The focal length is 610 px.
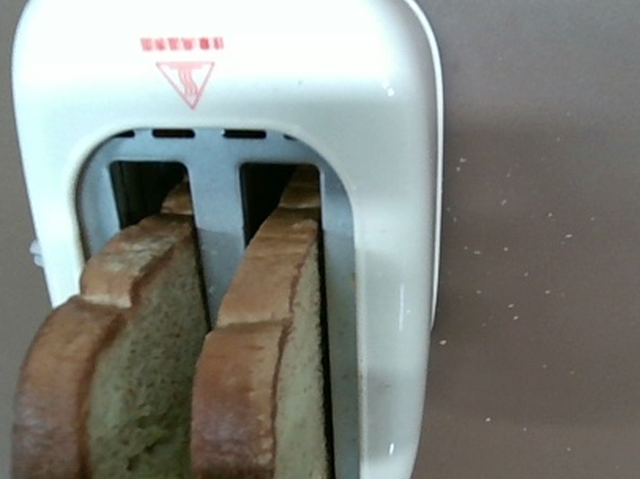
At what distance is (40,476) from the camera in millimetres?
146

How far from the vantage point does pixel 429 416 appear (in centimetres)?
39.1

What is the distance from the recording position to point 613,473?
37.9 cm

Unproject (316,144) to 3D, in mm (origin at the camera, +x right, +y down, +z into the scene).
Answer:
(-1, -28, 183)

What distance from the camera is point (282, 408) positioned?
0.482 feet

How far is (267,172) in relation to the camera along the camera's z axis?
0.684 ft

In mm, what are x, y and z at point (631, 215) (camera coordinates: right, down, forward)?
(175, -14, 325)

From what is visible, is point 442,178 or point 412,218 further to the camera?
point 442,178

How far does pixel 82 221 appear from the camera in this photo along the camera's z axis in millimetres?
208

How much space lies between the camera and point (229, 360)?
143 mm

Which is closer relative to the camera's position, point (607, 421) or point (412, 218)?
point (412, 218)

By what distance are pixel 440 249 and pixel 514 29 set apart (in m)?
0.12

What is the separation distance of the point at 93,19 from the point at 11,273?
0.28 metres

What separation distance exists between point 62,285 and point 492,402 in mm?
271

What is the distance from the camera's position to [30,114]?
195mm

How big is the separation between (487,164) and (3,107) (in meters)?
0.27

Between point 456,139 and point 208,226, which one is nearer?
point 208,226
